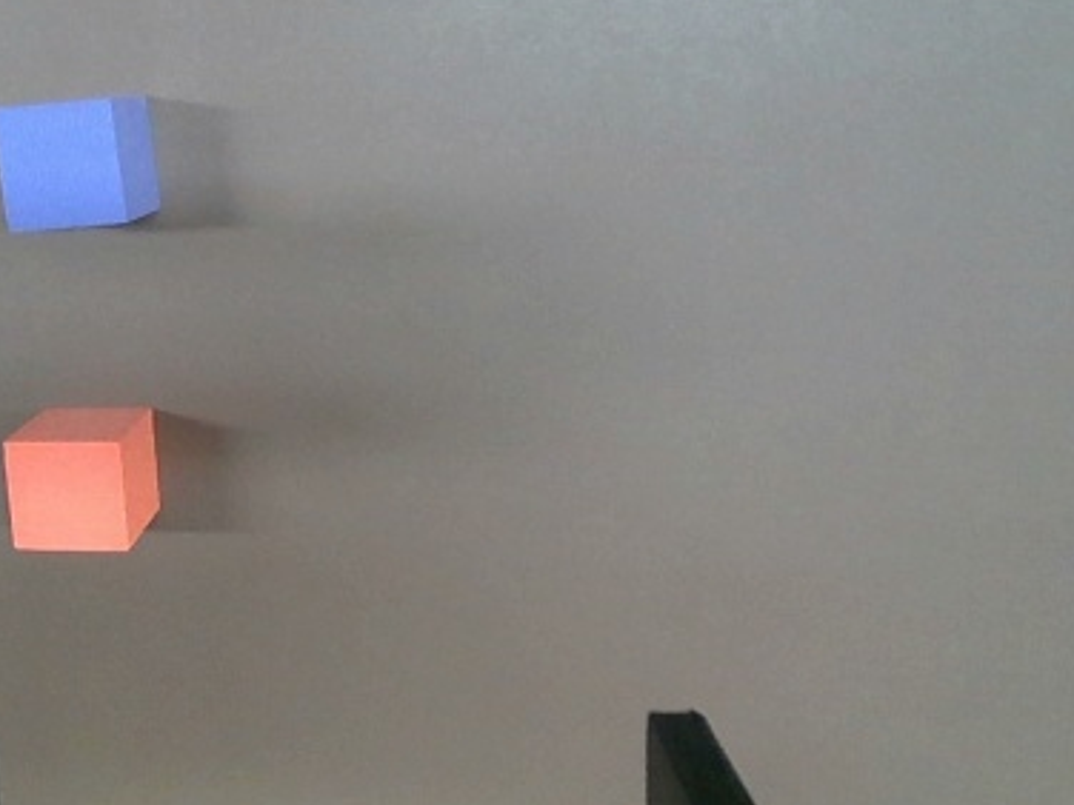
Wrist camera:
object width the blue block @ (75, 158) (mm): 75
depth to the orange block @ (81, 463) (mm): 569
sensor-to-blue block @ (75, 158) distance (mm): 531
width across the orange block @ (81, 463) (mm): 78
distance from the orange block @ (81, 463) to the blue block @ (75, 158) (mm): 157
